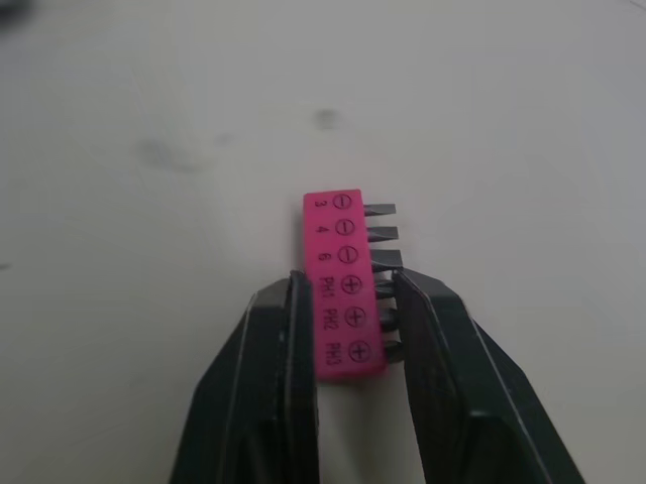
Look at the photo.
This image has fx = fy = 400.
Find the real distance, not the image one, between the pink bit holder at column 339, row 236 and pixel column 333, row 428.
47 millimetres
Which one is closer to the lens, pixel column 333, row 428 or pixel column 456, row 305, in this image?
pixel column 456, row 305
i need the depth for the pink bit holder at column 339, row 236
102 millimetres
